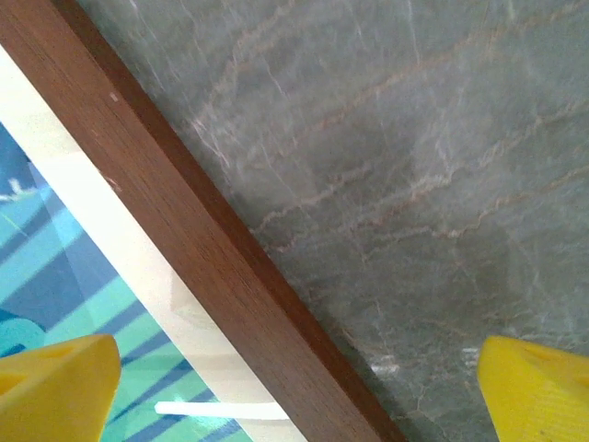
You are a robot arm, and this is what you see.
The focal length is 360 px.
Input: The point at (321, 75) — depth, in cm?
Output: 10.6 centimetres
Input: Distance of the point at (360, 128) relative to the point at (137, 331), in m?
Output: 0.103 metres
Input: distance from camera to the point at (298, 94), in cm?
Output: 10.8 centimetres
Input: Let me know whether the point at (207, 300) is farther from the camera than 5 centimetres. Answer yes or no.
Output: Yes
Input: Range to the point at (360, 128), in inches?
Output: 4.2 inches
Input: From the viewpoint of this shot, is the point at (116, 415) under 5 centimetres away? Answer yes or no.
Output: No
